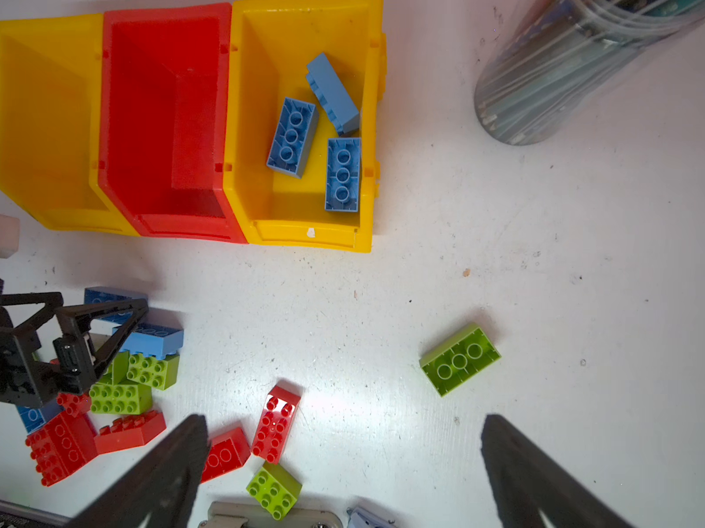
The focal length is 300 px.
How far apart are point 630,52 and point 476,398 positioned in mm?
263

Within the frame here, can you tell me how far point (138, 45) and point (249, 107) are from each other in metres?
0.13

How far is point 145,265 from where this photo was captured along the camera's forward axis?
0.34 m

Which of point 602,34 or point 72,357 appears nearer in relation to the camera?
point 602,34

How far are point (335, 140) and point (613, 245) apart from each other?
0.26 m

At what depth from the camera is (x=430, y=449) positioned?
11.84 inches

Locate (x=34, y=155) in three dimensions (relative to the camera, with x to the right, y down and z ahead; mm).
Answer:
(-328, -105, 292)

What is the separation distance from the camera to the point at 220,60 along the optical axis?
23.4 centimetres

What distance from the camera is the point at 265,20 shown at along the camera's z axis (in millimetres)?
235

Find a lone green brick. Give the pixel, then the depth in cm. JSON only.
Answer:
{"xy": [460, 359], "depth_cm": 27.8}

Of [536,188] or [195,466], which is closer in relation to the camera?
[195,466]

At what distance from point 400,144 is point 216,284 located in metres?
0.24

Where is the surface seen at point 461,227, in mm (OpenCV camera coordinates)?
(103, -33, 289)

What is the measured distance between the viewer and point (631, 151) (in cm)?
26.8

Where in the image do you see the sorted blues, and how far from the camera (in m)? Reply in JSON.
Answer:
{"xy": [294, 137], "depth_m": 0.290}

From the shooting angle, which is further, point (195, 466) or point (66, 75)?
point (66, 75)

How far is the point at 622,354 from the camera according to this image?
27.5 cm

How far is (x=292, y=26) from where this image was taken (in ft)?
0.78

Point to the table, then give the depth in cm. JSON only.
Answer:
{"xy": [529, 274], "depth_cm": 28.2}

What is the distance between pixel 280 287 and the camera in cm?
31.6
